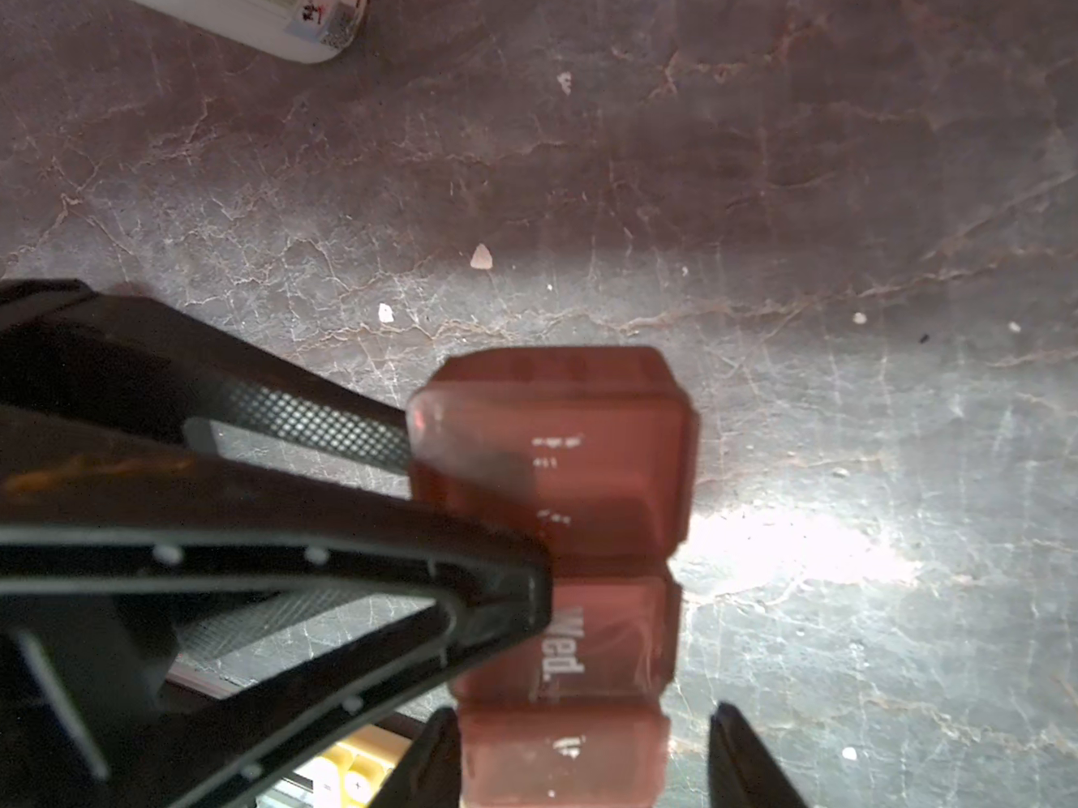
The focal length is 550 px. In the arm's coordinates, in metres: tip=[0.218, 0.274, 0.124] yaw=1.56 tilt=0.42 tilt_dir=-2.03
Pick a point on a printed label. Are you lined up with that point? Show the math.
Printed label: pixel (246, 2)
Going straight down, the gripper lands at: (571, 743)
Offset right in the image ≈ -0.128 m
Offset up in the image ≈ 0.142 m
Image right, in the arm's axes = (cos(yaw), sin(yaw)) = (cos(1.56), sin(1.56)) = (0.011, 1.000)
Image up, in the arm's axes = (-sin(yaw), cos(yaw)) = (-1.000, 0.011)
Move = offset right * image right + offset up * image up = -0.128 * (0.011, 1.000) + 0.142 * (-1.000, 0.011) = (-0.143, -0.126) m
Target = tip + move = (0.218, 0.274) + (-0.143, -0.126) = (0.075, 0.148) m
Length of the move = sqrt((-0.143)^2 + (-0.126)^2) = 0.191 m
Lined up (within 0.02 m)? 0.191 >= 0.02, so no
